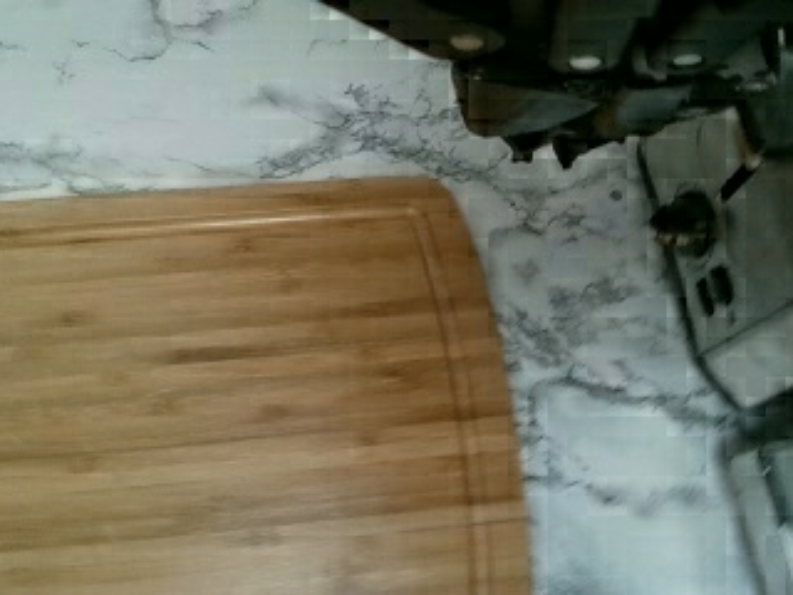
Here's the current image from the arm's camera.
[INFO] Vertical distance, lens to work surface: 36.0 centimetres.
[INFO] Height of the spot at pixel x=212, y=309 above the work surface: 1.9 centimetres.
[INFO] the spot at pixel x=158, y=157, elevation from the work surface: 0.0 centimetres.
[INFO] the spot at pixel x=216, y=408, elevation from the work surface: 1.9 centimetres.
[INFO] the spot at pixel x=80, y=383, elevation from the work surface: 1.9 centimetres.
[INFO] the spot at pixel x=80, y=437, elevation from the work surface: 1.8 centimetres.
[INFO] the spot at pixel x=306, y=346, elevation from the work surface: 1.9 centimetres.
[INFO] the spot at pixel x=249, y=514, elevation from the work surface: 1.8 centimetres.
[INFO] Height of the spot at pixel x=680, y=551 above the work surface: 0.0 centimetres.
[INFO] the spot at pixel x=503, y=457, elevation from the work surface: 1.7 centimetres.
